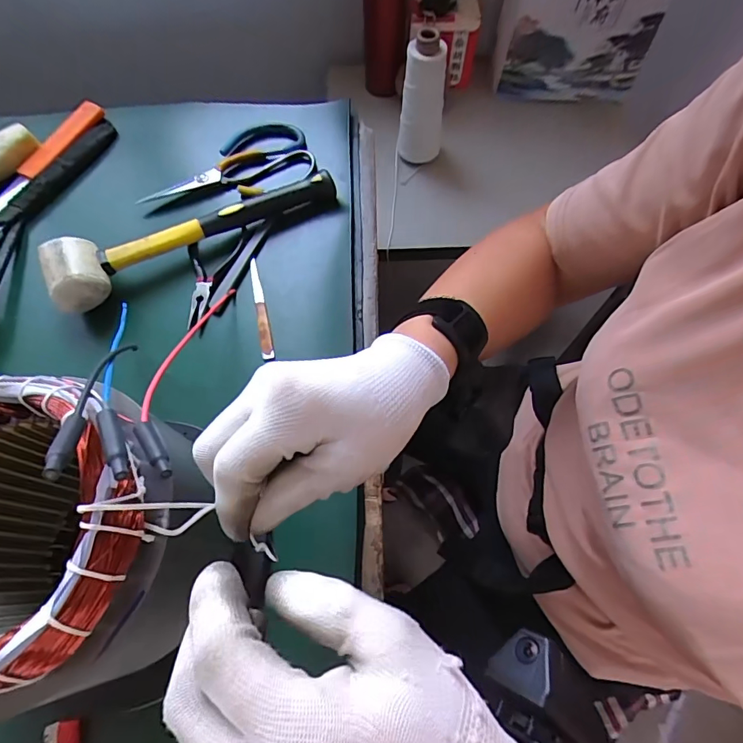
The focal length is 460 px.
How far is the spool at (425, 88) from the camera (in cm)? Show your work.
Edges: (431, 28), (416, 164)
True size parallel to the image plane ~ 19.5 cm
Apparent size = sqrt((431 - 416)**2 + (164 - 28)**2) = 137 px
Distance from the camera = focal length * true size / apparent size = 460 * 19.5 / 137 = 65.5 cm
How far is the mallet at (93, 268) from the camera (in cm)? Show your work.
Edges: (41, 272), (337, 196)
True size parallel to the image plane ~ 29.8 cm
Apparent size = sqrt((337 - 41)**2 + (272 - 196)**2) = 306 px
Distance from the camera = focal length * true size / apparent size = 460 * 29.8 / 306 = 44.8 cm
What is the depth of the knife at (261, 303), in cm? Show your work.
Edges: (252, 259), (269, 361)
True size parallel to the image plane ~ 9.8 cm
Apparent size = sqrt((269 - 252)**2 + (361 - 259)**2) = 103 px
Distance from the camera = focal length * true size / apparent size = 460 * 9.8 / 103 = 43.8 cm
